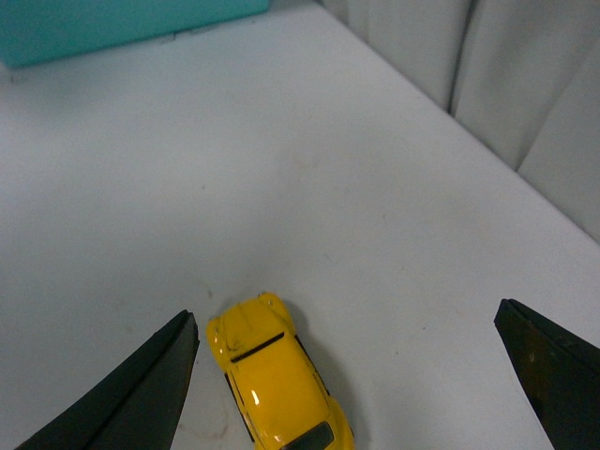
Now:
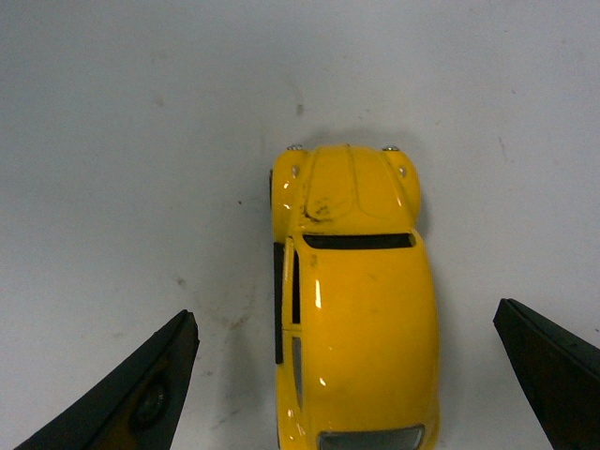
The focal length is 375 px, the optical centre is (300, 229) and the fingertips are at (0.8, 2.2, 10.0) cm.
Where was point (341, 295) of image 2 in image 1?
[257, 379]
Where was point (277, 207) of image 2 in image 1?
[216, 354]
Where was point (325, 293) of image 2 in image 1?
[249, 382]
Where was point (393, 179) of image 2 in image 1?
[266, 309]
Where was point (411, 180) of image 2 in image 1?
[277, 305]
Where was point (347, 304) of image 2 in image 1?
[261, 381]
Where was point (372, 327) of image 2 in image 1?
[277, 386]
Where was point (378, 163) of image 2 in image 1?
[256, 305]
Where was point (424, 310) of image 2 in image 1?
[298, 365]
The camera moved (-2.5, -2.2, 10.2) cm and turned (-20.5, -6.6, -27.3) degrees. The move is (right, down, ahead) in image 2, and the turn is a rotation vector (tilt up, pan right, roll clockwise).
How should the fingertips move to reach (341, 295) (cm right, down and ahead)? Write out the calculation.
In image 1: (257, 379)
Lens distortion: small
With the camera's turn undone = (257, 379) rotated by (20.5, 6.6, 27.3) degrees = (272, 218)
Disparity in y = 218 - 295 = -77 px
Pixels from centre = 218 - 229 = -11 px
Depth = (focal length × move down - pixels from centre × move ahead) / disparity = (375 × (-2.2) - (-11) × 10.2) / (-77) = (-825 - (-112.2)) / (-77) = -712.8 / (-77) = 9.3 cm
Right of the camera = (x - centre x) × depth / focal length = (341 - 300) × 9.3 / 375 = 1.0 cm
Down from the camera = (y - centre y) × depth / focal length = (295 - 229) × 9.3 / 375 = 1.6 cm
Offset = (right, down, depth) - fingertips = (1.0, 1.6, 9.3) - (0.8, 2.2, 10.0) = (0.2, -0.6, -0.7) cm
If I closed now, would that point be between the fingertips? yes
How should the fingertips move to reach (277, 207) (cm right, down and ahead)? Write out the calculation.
In image 1: (216, 354)
Lens distortion: small, but the parallax is too slight for a reliable depth
Estimated depth ≈ 10.8 cm
Right of the camera = (x - centre x) × depth / focal length = (277 - 300) × 10.8 / 375 = -0.7 cm
Down from the camera = (y - centre y) × depth / focal length = (207 - 229) × 10.8 / 375 = -0.6 cm
Offset = (right, down, depth) - fingertips = (-0.7, -0.6, 10.8) - (0.8, 2.2, 10.0) = (-1.5, -2.8, 0.8) cm
If I closed now, would that point be between the fingertips? no
